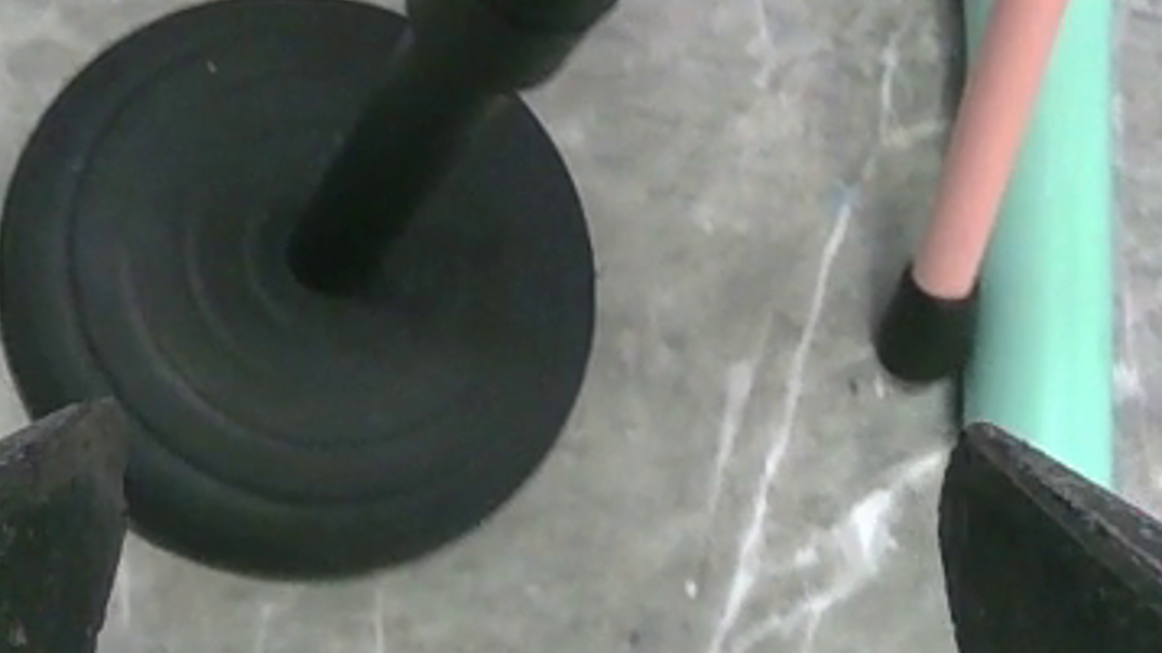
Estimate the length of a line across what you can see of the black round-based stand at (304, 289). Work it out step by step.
Real size: about 11.2 cm
Edges: (100, 60), (495, 504)
Size in the image = sqrt((495 - 100)^2 + (504 - 60)^2) = 594 px
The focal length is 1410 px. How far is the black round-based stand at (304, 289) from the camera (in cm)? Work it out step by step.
Depth = focal length * real size / size in the image = 1410 * 11.2 / 594 = 26.6 cm
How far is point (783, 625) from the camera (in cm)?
29.9
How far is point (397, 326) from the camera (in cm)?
26.5
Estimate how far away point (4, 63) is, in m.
0.267
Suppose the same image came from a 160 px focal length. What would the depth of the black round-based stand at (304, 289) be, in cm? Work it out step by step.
Depth = focal length * real size / size in the image = 160 * 11.2 / 594 = 3.0 cm
